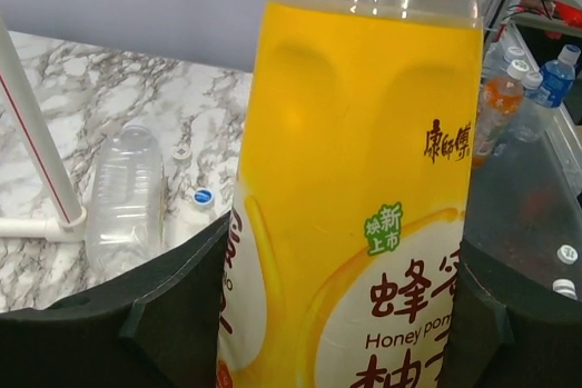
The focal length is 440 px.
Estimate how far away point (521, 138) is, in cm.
92.4
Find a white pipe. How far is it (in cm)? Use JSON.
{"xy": [8, 71], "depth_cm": 37.0}
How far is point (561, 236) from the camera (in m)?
0.764
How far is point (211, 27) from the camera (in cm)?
86.7
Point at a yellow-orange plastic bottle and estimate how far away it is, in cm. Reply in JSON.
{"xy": [346, 218], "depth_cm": 8.3}
